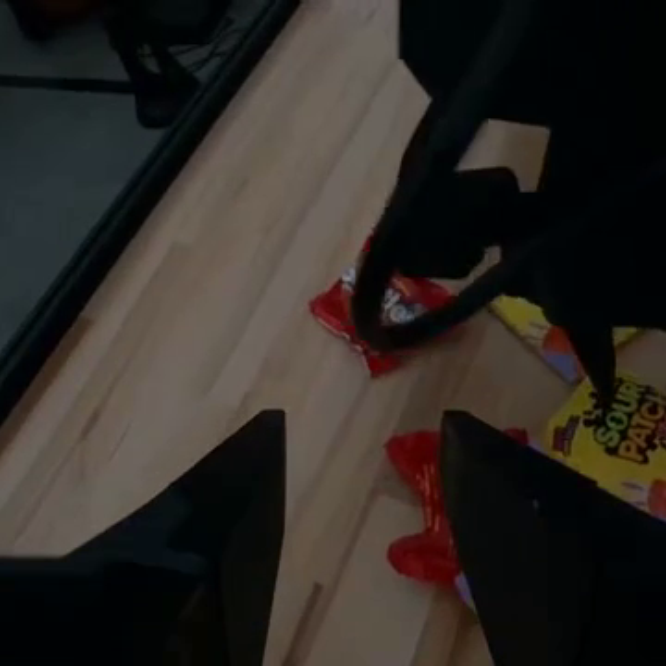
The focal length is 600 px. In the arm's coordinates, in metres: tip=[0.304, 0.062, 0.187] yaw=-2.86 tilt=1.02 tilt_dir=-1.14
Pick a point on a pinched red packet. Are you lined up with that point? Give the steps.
Pinched red packet: at (415, 295)
Spot straight below the gripper: (445, 642)
Error right in the image ≈ 0.007 m (as if seen from straight overhead; perspective puts the point's pixel left of the landing spot)
Error up in the image ≈ 0.174 m
Image right, in the arm's axes = (cos(yaw), sin(yaw)) = (cos(-2.86), sin(-2.86)) = (-0.961, -0.278)
Image up, in the arm's axes = (-sin(yaw), cos(yaw)) = (0.278, -0.961)
Move = error right × image right + error up × image up = 0.007 × (-0.961, -0.278) + 0.174 × (0.278, -0.961) = (0.042, -0.169) m
Target = tip + move = (0.304, 0.062) + (0.042, -0.169) = (0.346, -0.107) m
Distance to move = √(0.042² + (-0.169)²) = 0.174 m
Lined up (within 0.02 m)? 0.174 ≥ 0.02, so no
